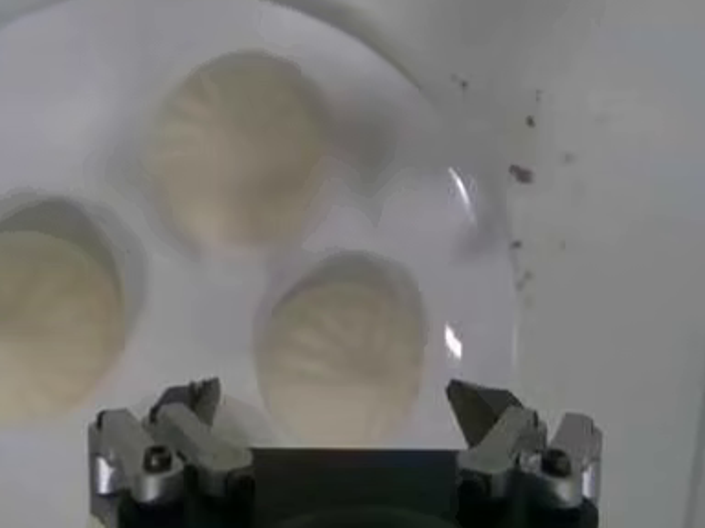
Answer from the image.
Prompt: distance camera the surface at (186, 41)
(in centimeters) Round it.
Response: I'd estimate 25 cm.

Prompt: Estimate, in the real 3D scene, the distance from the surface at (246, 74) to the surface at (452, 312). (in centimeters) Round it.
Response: It comes to 15 cm.

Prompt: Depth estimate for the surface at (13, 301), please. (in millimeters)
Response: About 246 mm from the camera.

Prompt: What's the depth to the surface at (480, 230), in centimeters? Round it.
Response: Maybe 31 cm.

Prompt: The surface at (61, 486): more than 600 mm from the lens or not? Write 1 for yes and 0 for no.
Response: 0

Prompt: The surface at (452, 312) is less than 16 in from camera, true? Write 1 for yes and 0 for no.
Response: 1

